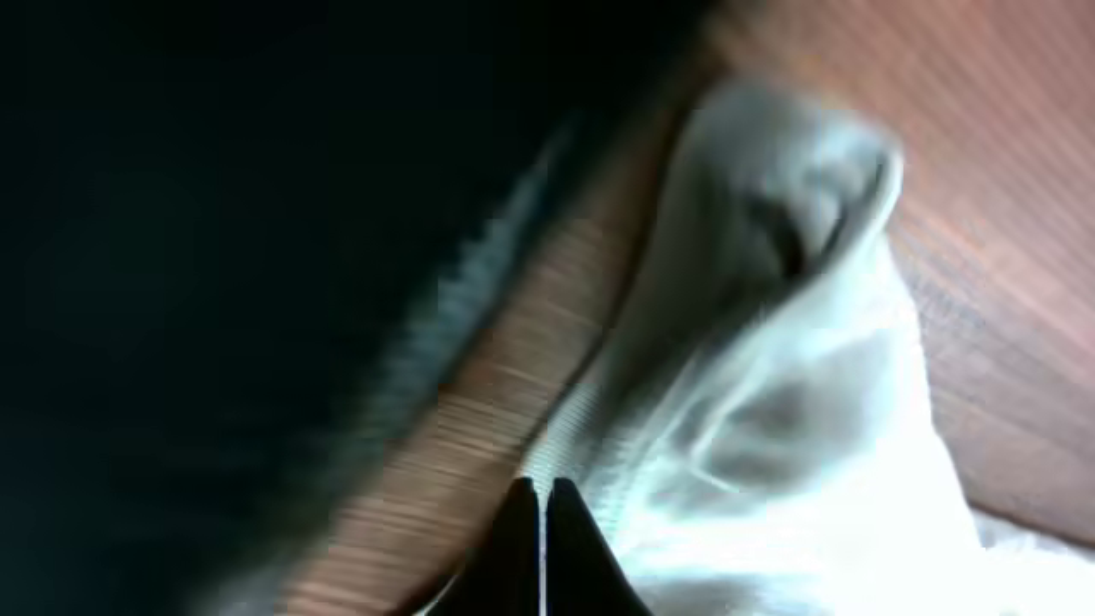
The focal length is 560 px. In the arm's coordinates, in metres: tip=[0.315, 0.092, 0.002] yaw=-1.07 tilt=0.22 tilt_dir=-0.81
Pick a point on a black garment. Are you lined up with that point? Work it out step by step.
Black garment: pixel (204, 257)
Spot straight below the gripper: (525, 446)
Gap right in the image ≈ -0.049 m
Gap up in the image ≈ 0.043 m
Image right, in the arm's axes = (cos(yaw), sin(yaw)) = (cos(-1.07), sin(-1.07)) = (0.480, -0.877)
Image up, in the arm's axes = (-sin(yaw), cos(yaw)) = (0.877, 0.480)
Move = gap right · image right + gap up · image up = -0.049 · (0.480, -0.877) + 0.043 · (0.877, 0.480) = (0.014, 0.064) m
Target = tip + move = (0.315, 0.092) + (0.014, 0.064) = (0.329, 0.156) m
Length of the move = √(0.014² + 0.064²) = 0.066 m
Lined up (within 0.02 m)? 0.066 ≥ 0.02, so no
